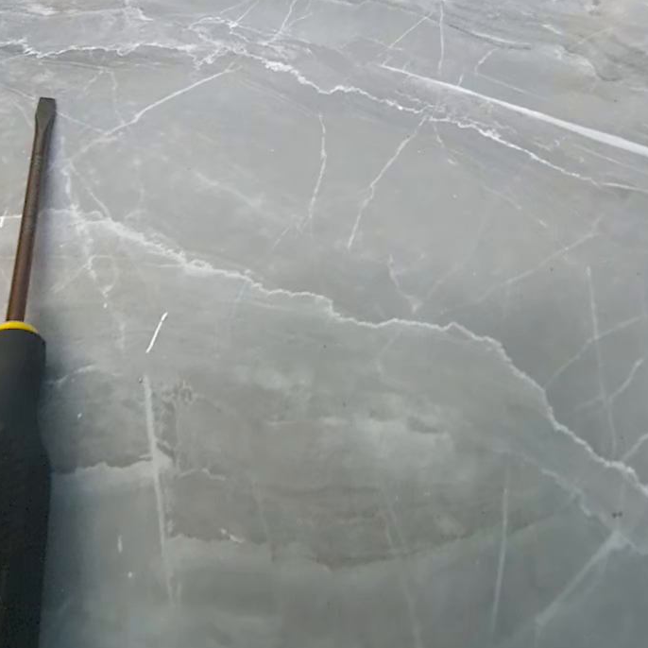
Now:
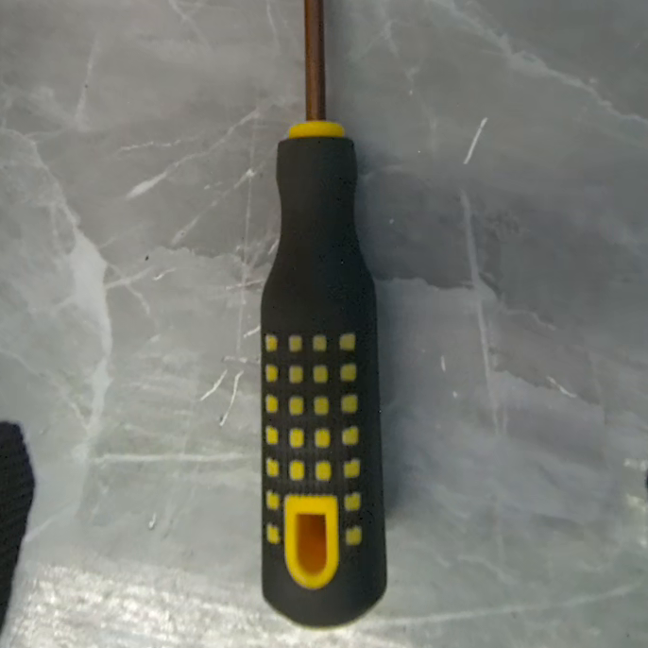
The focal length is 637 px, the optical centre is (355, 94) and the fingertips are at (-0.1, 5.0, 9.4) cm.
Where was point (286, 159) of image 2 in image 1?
out of view
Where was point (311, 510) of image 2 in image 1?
out of view
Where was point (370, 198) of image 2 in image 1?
[61, 399]
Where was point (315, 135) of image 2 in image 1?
[8, 328]
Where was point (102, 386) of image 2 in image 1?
out of view
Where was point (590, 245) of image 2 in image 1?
[251, 395]
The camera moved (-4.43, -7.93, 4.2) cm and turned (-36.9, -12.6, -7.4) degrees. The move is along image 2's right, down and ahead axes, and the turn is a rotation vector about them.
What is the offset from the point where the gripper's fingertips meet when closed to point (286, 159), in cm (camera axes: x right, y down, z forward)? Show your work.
Match in image 1: out of view, so can't triangulate
Depth by eye ≈ 14.7 cm
Right of the camera = (x - centre x) · depth / focal length = (286 - 355) · 14.7 / 637 = -1.6 cm
Down from the camera = (y - centre y) · depth / focal length = (159 - 94) · 14.7 / 637 = 1.5 cm
From the fingertips = (right, down, depth) - fingertips = (-1.6, 1.5, 14.7) - (-0.1, 5.0, 9.4) = (-1.5, -3.5, 5.3) cm
Between the fingers? no
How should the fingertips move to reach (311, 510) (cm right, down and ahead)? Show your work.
Match in image 1: out of view, so can't triangulate
Depth by eye ≈ 12.6 cm
Right of the camera ≈ -0.9 cm
Down from the camera ≈ 7.7 cm
From the fingertips = (right, down, depth) - fingertips = (-0.9, 7.7, 12.6) - (-0.1, 5.0, 9.4) = (-0.8, 2.7, 3.2) cm
Between the fingers? no
